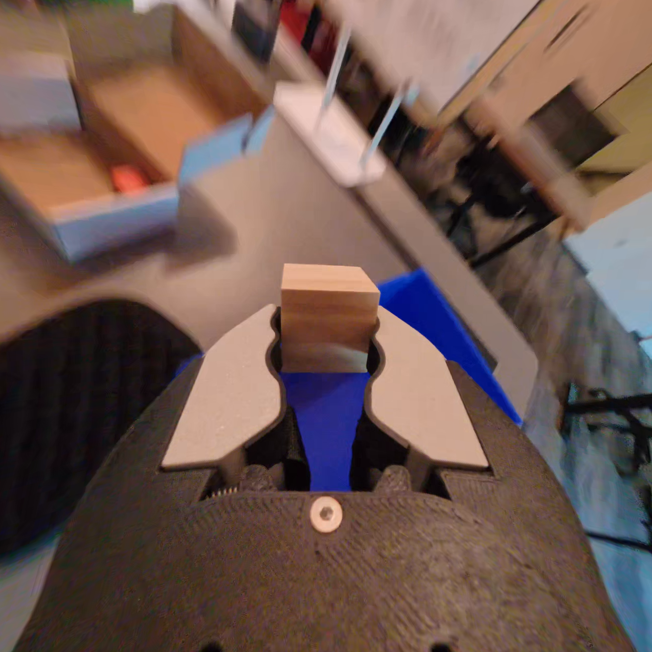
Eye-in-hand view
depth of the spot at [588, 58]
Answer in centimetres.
about 344.7 cm
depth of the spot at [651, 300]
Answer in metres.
about 3.321 m
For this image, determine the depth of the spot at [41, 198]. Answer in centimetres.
about 25.4 cm
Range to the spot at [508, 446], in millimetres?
about 66 mm
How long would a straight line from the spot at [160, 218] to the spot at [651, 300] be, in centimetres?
about 512.3 cm
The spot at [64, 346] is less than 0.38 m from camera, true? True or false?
true
